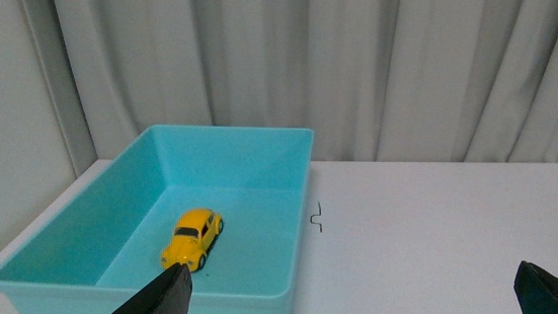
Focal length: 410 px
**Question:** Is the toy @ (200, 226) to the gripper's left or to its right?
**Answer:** left

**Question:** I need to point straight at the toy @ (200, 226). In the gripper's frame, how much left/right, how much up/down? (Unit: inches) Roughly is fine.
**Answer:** 5 inches to the left / 8 inches down

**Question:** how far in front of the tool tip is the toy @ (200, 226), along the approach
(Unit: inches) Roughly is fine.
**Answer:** 11 inches

